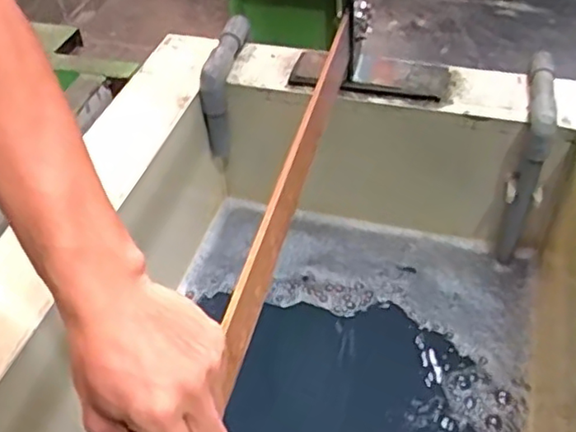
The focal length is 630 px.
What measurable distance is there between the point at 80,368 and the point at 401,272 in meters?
0.614

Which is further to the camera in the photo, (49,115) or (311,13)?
(311,13)

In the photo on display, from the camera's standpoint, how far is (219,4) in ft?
6.575

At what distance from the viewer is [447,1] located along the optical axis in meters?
2.080

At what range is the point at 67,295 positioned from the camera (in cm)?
35.1

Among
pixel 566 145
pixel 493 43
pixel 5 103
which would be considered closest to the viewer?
pixel 5 103

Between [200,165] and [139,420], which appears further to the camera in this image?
[200,165]

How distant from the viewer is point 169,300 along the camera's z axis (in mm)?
377

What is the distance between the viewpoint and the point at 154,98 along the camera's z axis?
87.5 centimetres

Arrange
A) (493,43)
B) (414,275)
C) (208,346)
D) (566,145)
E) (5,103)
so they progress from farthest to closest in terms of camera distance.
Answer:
(493,43), (414,275), (566,145), (208,346), (5,103)

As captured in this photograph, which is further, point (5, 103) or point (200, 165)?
point (200, 165)

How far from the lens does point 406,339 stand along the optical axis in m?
0.829

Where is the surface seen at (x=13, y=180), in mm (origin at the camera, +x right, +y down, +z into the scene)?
(-150, -20, 341)

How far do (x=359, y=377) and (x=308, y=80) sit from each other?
388mm

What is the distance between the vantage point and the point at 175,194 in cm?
99.8

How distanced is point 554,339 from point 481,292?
10.9 cm

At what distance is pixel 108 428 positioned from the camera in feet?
1.182

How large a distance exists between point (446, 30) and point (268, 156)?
1.227 m

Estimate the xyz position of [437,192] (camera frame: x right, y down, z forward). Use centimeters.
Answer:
(21.2, -3.3, 89.0)

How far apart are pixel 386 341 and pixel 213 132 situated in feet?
1.229

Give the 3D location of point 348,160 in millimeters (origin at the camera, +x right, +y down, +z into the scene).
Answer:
(87, -80, 905)

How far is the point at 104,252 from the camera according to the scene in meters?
0.361

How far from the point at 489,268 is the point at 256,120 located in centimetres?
39.3
